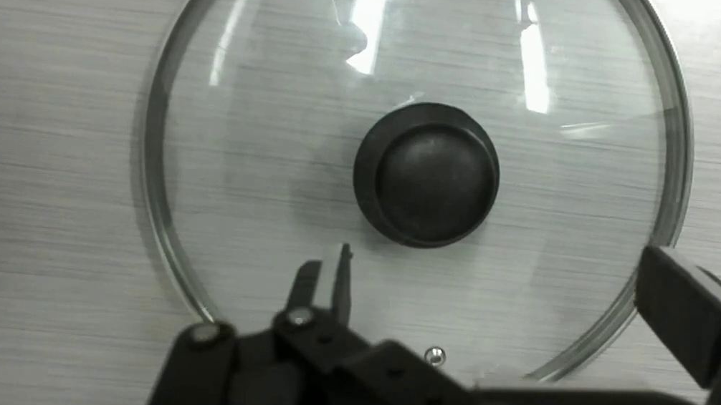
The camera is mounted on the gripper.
Not the pixel distance, the real one: how far is the spot at pixel <676, 194> from the spot at pixel <229, 6> in mm? No need to be exact. Say it as you would aloud.
Answer: Two hundred twenty-five millimetres
is the spot at pixel <403, 122> behind the spot at pixel <229, 6> depth-wise
True or false?
Answer: False
How far does the camera sit from the spot at pixel <676, 194> in mm? No need to be exact. Say it as you would aloud.
Answer: Two hundred forty-five millimetres
How far back from the spot at pixel <195, 331> is the spot at pixel <228, 50> along the optical axis in mm? No need to be exact. Say it as you would aloud.
Answer: One hundred thirty-one millimetres
Checking: how far is the spot at pixel <162, 240> from my camera right now in mm? No need to be exact. Say it as you would aloud.
Answer: Two hundred fifty-three millimetres
